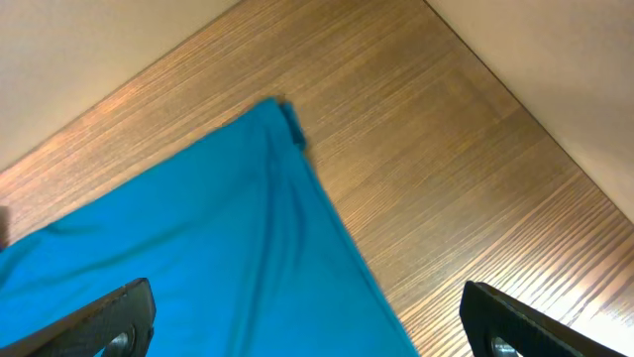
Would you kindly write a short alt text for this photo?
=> A blue cloth lies spread out on a brown wood-grain surface, with two dark gripper tips at the bottom edge.
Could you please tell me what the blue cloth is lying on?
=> A wood-grain surface
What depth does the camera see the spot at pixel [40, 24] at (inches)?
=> ~13.2 inches
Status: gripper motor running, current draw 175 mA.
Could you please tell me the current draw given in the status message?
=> The gripper motor's current draw is 175 mA.
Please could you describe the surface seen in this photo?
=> A brown wood-grain surface
